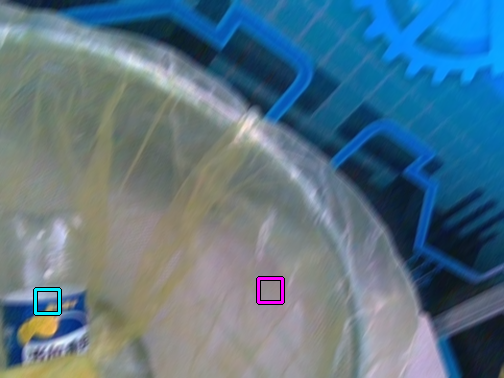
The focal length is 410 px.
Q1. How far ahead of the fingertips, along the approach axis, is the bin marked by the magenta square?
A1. ~0.185 metres

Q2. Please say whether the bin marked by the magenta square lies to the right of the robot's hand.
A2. no

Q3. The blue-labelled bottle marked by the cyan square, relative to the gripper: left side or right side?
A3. left

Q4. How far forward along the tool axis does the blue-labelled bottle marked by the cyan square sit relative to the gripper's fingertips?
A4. ~0.161 metres

